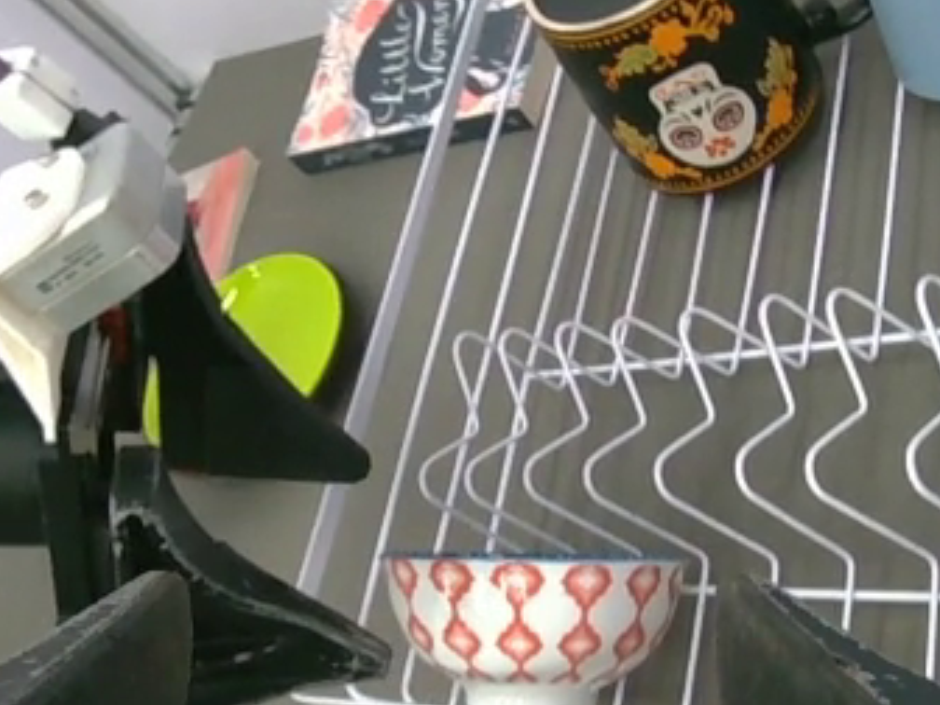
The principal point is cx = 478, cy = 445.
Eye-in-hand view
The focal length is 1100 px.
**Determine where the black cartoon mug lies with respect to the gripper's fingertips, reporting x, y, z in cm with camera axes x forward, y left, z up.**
(29.5, -7.8, 20.0)

